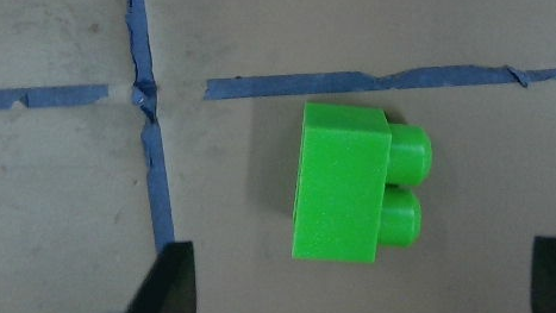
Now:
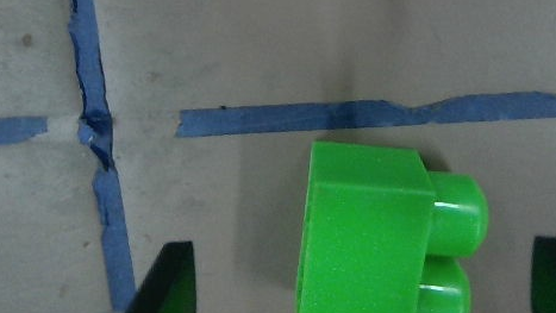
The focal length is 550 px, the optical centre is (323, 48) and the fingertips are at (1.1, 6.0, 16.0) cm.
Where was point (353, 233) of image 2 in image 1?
[333, 166]
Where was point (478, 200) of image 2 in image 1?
[424, 143]
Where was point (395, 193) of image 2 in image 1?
[363, 135]
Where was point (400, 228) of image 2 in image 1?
[366, 163]
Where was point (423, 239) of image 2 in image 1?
[383, 171]
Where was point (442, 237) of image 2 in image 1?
[397, 169]
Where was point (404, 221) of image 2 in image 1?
[369, 157]
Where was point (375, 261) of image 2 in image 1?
[349, 187]
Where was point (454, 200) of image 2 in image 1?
[407, 143]
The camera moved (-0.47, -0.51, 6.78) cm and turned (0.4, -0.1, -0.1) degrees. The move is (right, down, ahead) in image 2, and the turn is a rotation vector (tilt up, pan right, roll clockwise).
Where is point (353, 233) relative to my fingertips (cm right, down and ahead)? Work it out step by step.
Same point in image 1: (333, 166)
Lens distortion: small
With the camera's turn undone = (333, 166) rotated by (-0.4, 0.1, 0.1) degrees = (334, 170)
Parallax in y = 170 - 233 = -63 px
Pixels from centre = 170 - 48 = 122 px
Depth = (focal length * move down - pixels from centre * move ahead) / parallax = (550 * (-0.51) - 122 * 6.78) / (-63) = (-280.5 - 827.16) / (-63) = -1107.66 / (-63) = 17.6 cm
Right of the camera = (x - centre x) * depth / focal length = (353 - 323) * 17.6 / 550 = 1.0 cm
Down from the camera = (y - centre y) * depth / focal length = (233 - 48) * 17.6 / 550 = 5.9 cm
Offset = (right, down, depth) - fingertips = (1.0, 5.9, 17.6) - (1.1, 6.0, 16.0) = (-0.1, -0.1, 1.6) cm
Would the fingertips close on that exact spot? no
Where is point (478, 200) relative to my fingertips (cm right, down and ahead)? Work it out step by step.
Same point in image 1: (424, 143)
Lens distortion: small
With the camera's turn undone = (424, 143) rotated by (-0.4, 0.1, 0.1) degrees = (425, 147)
Parallax in x = 425 - 478 = -53 px
Pixels from centre = 425 - 323 = 102 px
Depth = (focal length * move right - pixels from centre * move ahead) / parallax = (550 * (-0.47) - 102 * 6.78) / (-53) = (-258.5 - 691.56) / (-53) = -950.06 / (-53) = 17.9 cm
Right of the camera = (x - centre x) * depth / focal length = (478 - 323) * 17.9 / 550 = 5.0 cm
Down from the camera = (y - centre y) * depth / focal length = (200 - 48) * 17.9 / 550 = 4.9 cm
Offset = (right, down, depth) - fingertips = (5.0, 4.9, 17.9) - (1.1, 6.0, 16.0) = (3.9, -1.1, 1.9) cm
Would the fingertips close on that exact spot? no
